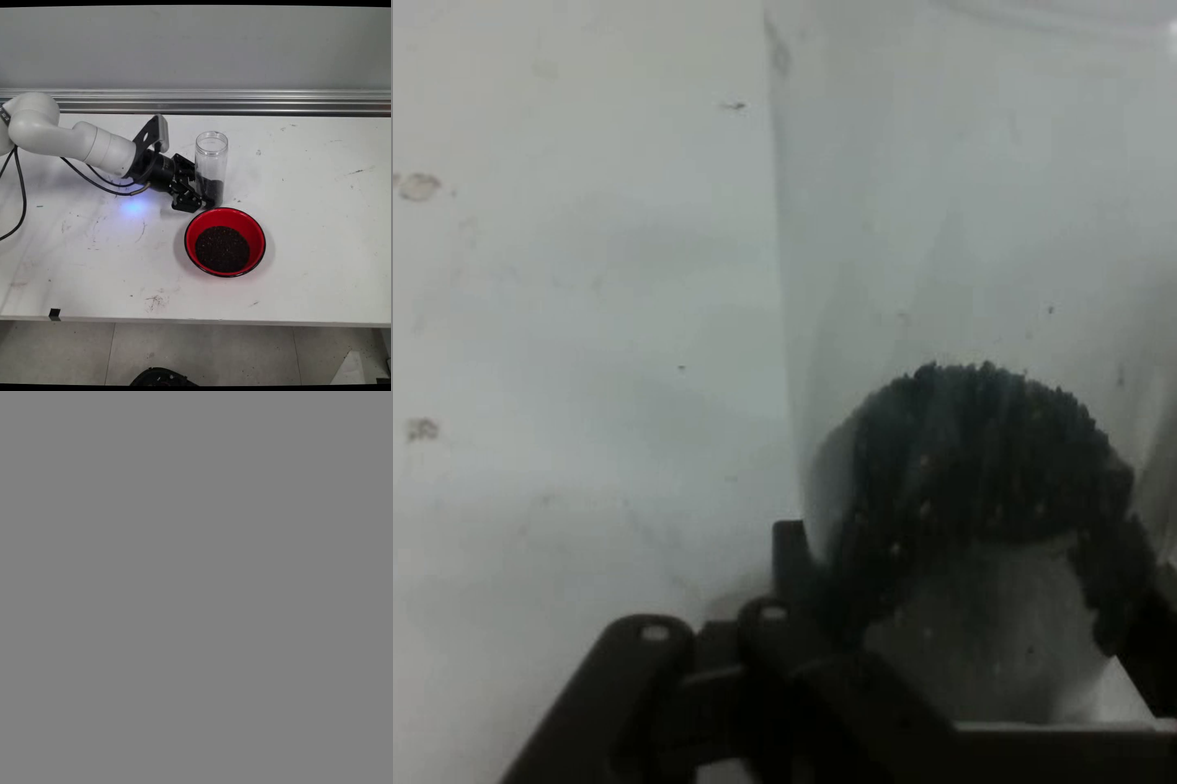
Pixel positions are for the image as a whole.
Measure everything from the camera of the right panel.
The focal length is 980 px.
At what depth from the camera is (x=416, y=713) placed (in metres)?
0.204

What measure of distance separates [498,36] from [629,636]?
0.287 meters

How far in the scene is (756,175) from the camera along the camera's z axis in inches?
12.10

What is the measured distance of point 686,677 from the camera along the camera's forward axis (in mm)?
127

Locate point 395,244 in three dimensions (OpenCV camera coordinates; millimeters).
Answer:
(-113, -43, 289)

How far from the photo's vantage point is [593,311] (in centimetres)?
27.2

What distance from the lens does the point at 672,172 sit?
1.011 ft

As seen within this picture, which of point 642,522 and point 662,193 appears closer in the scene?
point 642,522

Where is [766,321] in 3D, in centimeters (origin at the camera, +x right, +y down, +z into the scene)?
(-0.5, -2.0, 27.0)

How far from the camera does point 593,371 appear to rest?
259 millimetres

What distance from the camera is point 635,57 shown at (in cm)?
34.6

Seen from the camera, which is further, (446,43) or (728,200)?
(446,43)

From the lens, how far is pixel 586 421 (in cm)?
24.9

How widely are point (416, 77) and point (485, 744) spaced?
0.235 metres

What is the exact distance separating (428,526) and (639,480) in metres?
0.049

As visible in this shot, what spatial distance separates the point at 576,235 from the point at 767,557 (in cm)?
12.1

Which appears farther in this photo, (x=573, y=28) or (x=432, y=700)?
(x=573, y=28)
